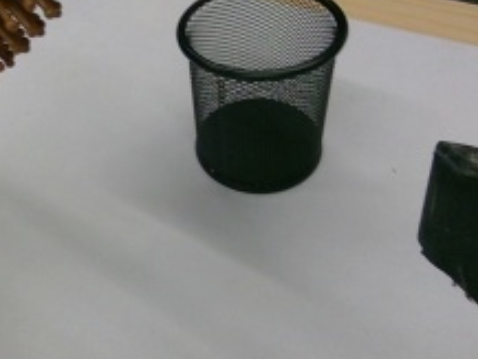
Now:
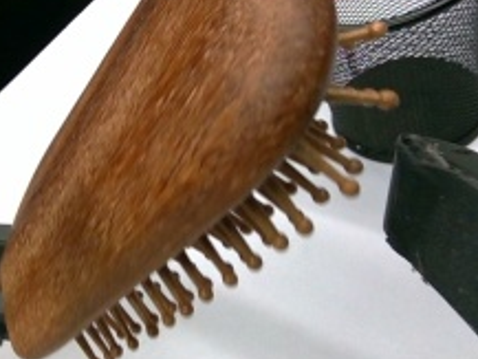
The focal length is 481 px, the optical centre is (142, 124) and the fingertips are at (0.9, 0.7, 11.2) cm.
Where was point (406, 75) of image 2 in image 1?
[262, 114]
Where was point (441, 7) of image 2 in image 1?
[298, 70]
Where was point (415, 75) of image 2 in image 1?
[269, 116]
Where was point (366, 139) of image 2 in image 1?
[219, 165]
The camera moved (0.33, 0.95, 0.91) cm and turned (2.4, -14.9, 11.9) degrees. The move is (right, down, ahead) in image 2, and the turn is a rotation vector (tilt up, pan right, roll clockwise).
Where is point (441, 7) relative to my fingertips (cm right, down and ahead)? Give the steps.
Match in image 1: (298, 70)
Lens distortion: small
With the camera's turn undone = (298, 70) rotated by (-2.4, 14.9, -11.9) degrees = (435, 36)
Disparity in y = 36 − 7 = 29 px
Pixels from centre = 36 − 124 = -88 px
Depth = (focal length × move down − pixels from centre × move ahead) ÷ disparity = (481 × 0.95 − (-88) × 0.91) ÷ 29 = (456.95 − (-80.08)) ÷ 29 = 537.03 ÷ 29 = 18.5 cm
Right of the camera = (x − centre x) × depth ÷ focal length = (441 − 142) × 18.5 ÷ 481 = 11.5 cm
Down from the camera = (y − centre y) × depth ÷ focal length = (7 − 124) × 18.5 ÷ 481 = -4.5 cm
Offset = (right, down, depth) − fingertips = (11.5, -4.5, 18.5) − (0.9, 0.7, 11.2) = (10.6, -5.2, 7.3) cm
If I closed now, would that point be between the fingertips? no
